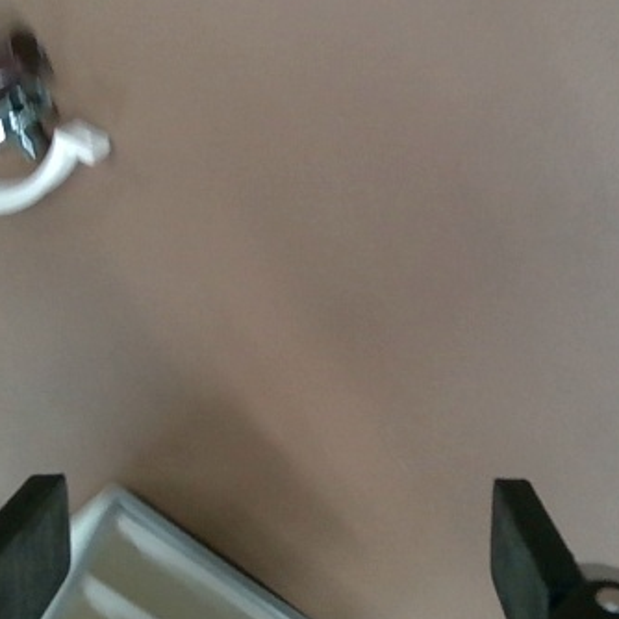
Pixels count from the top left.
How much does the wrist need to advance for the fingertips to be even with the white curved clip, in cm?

30.0

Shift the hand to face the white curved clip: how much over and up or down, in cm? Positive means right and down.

-14.6, -10.1

